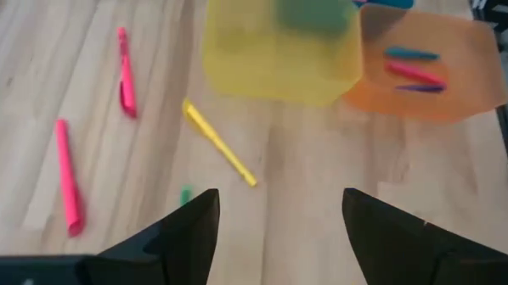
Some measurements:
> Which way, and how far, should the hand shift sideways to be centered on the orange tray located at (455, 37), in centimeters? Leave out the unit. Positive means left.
-26.8
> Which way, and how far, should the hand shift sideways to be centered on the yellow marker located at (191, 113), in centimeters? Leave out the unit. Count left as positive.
+9.3
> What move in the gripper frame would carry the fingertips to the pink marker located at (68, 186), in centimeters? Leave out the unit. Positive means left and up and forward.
+21.6, -7.6, +16.7
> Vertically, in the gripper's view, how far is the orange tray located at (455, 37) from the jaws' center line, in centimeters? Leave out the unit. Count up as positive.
+8.1
